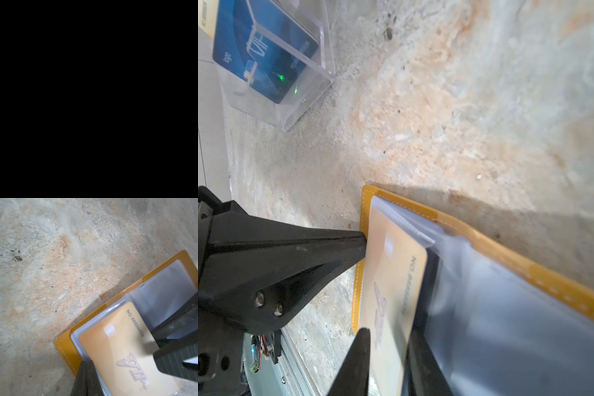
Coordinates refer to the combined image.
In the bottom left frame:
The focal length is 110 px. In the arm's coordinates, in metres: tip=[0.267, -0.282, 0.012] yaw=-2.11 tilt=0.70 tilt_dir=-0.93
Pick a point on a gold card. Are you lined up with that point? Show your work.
Gold card: pixel (118, 349)
Spot straight below the gripper: (82, 364)
Gap right in the picture ≈ 0.026 m
Gap up in the picture ≈ 0.015 m
Picture right, in the arm's axes = (cos(yaw), sin(yaw)) = (cos(-2.11), sin(-2.11)) = (-0.513, -0.858)
Picture up, in the arm's axes = (-sin(yaw), cos(yaw)) = (0.858, -0.513)
Move = gap right × picture right + gap up × picture up = 0.026 × (-0.513, -0.858) + 0.015 × (0.858, -0.513) = (0.000, -0.030) m
New position = tip + move = (0.267, -0.282) + (0.000, -0.030) = (0.267, -0.312) m
Distance to move = √(0.000² + (-0.030)²) = 0.030 m
Lined up (within 0.02 m)? 0.030 ≥ 0.02, so no
